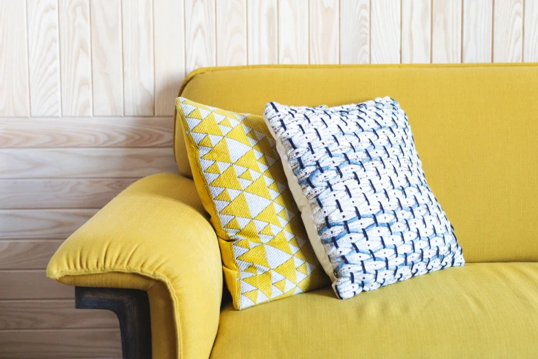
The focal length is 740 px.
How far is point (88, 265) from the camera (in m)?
1.32
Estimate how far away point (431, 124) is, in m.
1.83
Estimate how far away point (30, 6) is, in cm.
204.3
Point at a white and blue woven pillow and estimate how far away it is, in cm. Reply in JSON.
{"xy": [363, 193], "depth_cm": 153.6}
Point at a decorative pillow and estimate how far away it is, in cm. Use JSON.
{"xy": [248, 205], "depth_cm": 153.0}
